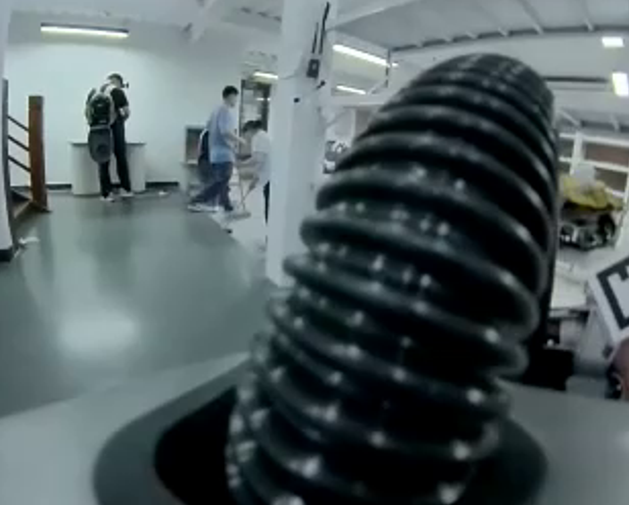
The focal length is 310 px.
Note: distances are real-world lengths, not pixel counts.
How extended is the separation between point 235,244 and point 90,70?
11.759 feet

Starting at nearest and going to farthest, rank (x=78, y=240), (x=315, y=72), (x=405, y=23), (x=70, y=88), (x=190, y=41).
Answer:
(x=405, y=23) → (x=315, y=72) → (x=78, y=240) → (x=70, y=88) → (x=190, y=41)

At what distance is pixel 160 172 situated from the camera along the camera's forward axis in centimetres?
449.1

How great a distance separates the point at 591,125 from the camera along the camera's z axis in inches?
38.41

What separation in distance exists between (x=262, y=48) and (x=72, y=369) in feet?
18.396

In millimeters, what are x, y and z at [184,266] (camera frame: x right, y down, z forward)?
(-919, 118, 2113)

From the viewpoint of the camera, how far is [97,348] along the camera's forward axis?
4.025ft

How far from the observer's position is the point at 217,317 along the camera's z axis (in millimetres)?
1595

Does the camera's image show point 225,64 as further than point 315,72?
Yes

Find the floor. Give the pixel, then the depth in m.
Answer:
(78, 291), 1.602 m

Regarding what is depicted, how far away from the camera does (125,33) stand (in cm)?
311.7

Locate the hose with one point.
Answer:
(417, 274)

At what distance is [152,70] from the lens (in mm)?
3823

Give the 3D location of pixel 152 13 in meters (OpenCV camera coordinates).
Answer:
(-2.114, -2.985, 2.929)

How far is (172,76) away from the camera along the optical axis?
13.230ft

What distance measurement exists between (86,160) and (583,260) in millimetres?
4877

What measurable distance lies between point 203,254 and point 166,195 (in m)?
2.340

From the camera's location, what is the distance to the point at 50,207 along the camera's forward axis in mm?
2943

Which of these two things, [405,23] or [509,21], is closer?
[509,21]
